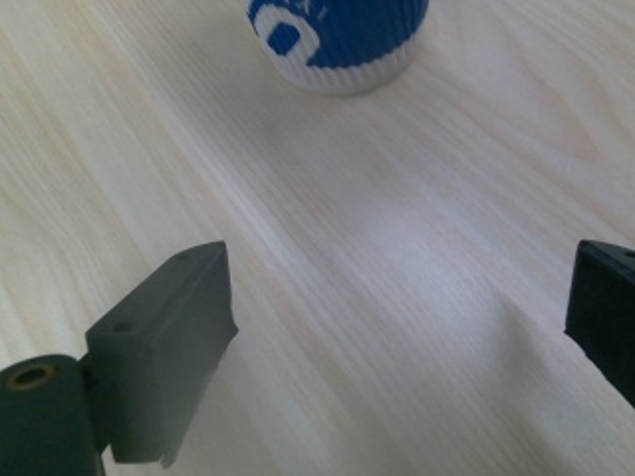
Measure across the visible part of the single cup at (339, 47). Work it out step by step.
True size ≈ 4.8 cm
Endpoints: (264, 47), (411, 47)
Size in pixels = 411 − 264 = 147 px
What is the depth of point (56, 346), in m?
0.124
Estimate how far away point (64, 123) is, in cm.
15.3
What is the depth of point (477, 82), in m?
0.151
